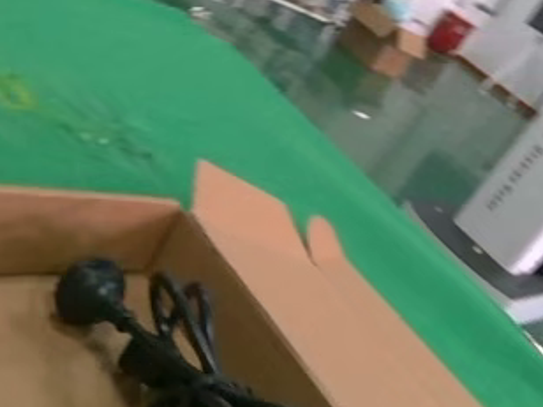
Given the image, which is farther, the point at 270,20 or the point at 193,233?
the point at 270,20

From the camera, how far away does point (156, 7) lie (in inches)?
34.85

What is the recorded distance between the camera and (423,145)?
4309 mm

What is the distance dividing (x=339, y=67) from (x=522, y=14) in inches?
119.89

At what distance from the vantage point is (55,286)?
35.3cm

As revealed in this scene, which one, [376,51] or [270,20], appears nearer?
[270,20]

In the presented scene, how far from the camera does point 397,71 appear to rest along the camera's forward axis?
561.9 cm

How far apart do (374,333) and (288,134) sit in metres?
0.31

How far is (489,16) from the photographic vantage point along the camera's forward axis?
707.0 cm

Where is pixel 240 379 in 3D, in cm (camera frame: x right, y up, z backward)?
(-1.7, -9.4, -37.4)

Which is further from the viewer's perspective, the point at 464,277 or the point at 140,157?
the point at 464,277

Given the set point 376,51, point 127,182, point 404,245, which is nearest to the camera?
point 127,182

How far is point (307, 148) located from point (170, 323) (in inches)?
16.85

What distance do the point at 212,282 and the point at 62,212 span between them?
0.09 meters

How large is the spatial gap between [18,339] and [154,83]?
1.306ft

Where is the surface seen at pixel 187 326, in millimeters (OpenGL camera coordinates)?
(-39, -57, -324)

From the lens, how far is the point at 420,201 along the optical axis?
253.9 cm

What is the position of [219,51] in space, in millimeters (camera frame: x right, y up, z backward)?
(-67, 194, -878)

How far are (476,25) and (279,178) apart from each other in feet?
23.18

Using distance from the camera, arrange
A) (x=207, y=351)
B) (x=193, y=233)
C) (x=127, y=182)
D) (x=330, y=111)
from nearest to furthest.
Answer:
1. (x=207, y=351)
2. (x=193, y=233)
3. (x=127, y=182)
4. (x=330, y=111)

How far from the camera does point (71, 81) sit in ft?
1.92

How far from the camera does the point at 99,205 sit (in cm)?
36.6

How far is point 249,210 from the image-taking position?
0.48m
